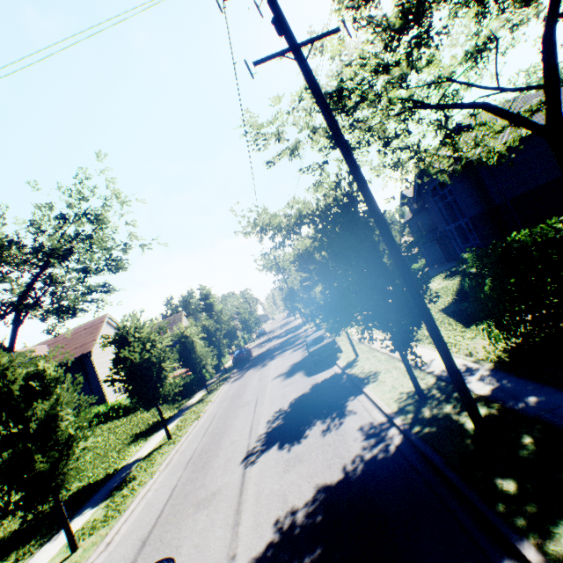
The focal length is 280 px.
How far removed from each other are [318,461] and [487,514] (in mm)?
4167

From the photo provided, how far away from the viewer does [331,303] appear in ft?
27.0

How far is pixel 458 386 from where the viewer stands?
5457mm

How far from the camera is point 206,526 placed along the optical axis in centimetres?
686

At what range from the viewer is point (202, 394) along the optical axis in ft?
79.6

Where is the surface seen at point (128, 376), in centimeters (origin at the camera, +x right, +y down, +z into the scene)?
(-759, 474, 1399)

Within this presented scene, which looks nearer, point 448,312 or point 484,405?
point 484,405

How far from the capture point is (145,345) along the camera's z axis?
15133 millimetres

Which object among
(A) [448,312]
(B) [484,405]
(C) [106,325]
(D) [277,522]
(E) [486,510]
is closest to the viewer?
(E) [486,510]

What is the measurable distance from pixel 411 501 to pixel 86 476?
55.4 feet

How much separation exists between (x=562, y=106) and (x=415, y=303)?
81.3ft

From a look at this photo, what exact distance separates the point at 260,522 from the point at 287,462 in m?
2.04

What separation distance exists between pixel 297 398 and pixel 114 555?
25.5 ft

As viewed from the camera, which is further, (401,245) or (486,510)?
(401,245)

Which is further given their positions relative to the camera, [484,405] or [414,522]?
[484,405]

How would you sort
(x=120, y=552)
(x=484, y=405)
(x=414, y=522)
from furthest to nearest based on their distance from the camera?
(x=120, y=552) → (x=484, y=405) → (x=414, y=522)

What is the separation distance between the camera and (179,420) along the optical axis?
61.6 feet

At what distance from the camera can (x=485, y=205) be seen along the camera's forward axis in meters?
18.3

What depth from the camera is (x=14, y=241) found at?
53.3 ft

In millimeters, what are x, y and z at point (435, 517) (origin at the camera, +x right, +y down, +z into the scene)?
(2509, 3838, 4574)

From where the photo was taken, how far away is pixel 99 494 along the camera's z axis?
11766 millimetres

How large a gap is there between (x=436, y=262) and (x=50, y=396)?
38355mm

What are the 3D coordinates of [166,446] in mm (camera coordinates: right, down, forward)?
(-5748, 8258, 14094)
